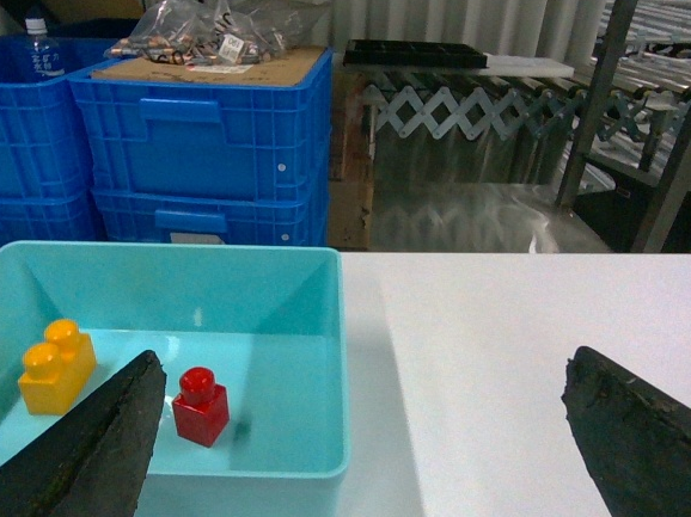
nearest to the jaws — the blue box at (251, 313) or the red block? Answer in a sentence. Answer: The red block is the nearer one.
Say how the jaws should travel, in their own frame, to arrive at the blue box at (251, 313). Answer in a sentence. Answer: Move the gripper 0.076 m left, 0.228 m down and 0.296 m forward.
